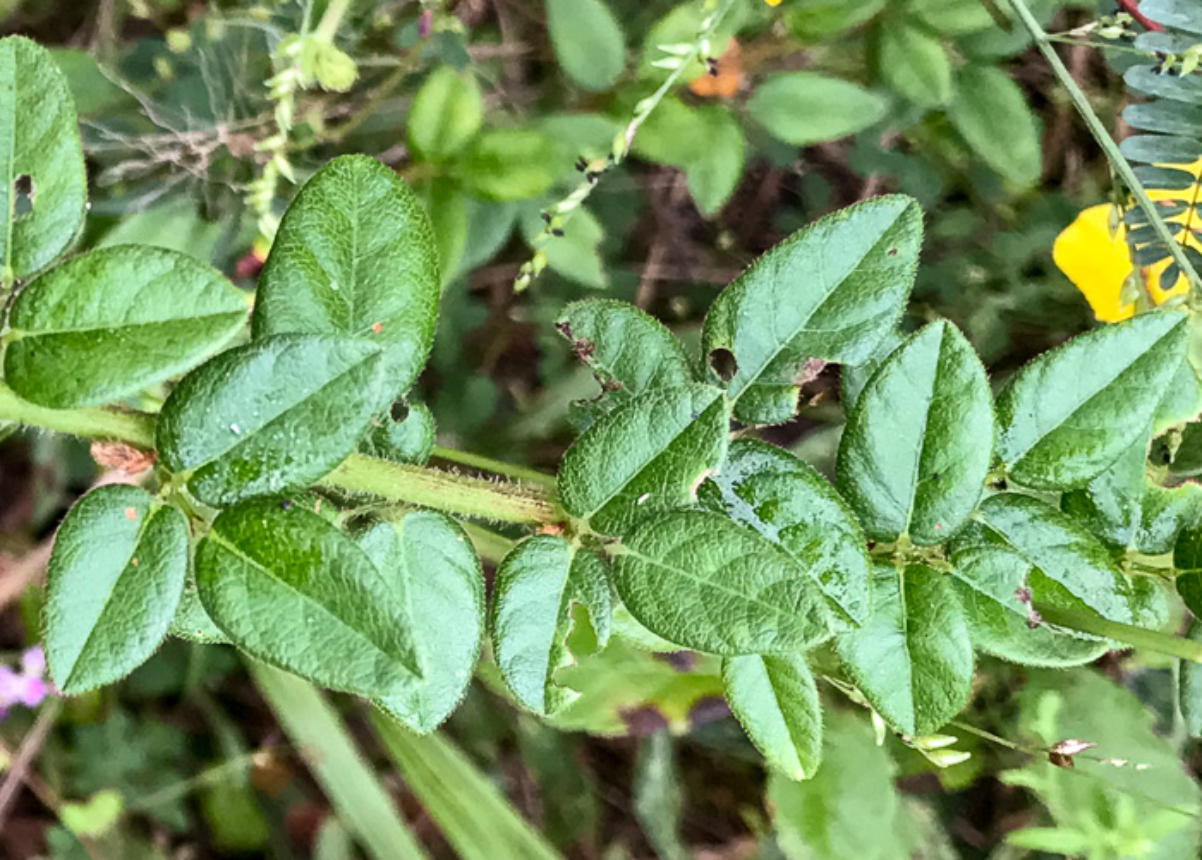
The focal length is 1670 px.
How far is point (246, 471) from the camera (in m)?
0.147
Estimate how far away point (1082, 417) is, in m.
0.167
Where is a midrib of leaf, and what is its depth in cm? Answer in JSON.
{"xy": [122, 327], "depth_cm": 14.6}
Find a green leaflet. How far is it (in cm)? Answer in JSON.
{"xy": [356, 268], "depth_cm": 15.9}
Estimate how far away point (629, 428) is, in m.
0.159
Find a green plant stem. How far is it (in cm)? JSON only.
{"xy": [443, 491], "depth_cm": 15.7}
